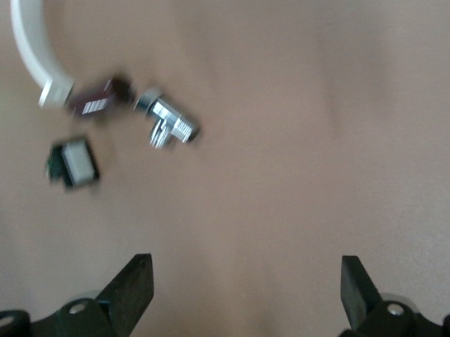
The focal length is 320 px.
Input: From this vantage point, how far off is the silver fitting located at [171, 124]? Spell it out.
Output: Twenty-eight centimetres
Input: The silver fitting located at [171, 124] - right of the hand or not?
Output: No
